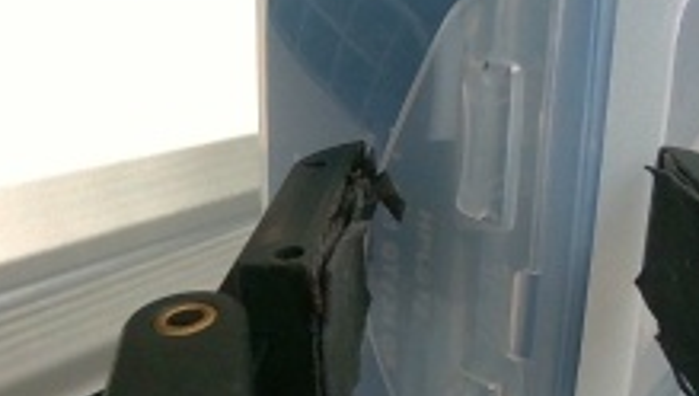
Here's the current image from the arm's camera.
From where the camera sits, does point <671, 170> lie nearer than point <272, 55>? Yes
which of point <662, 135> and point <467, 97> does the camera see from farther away Point <662, 135>
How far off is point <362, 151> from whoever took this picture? About 11.4 cm
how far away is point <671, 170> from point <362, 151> About 4.8 cm
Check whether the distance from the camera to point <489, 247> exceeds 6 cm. Yes
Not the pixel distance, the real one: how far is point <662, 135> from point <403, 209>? About 5.5 cm
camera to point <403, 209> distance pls About 11.4 cm
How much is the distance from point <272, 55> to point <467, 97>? About 6.5 cm
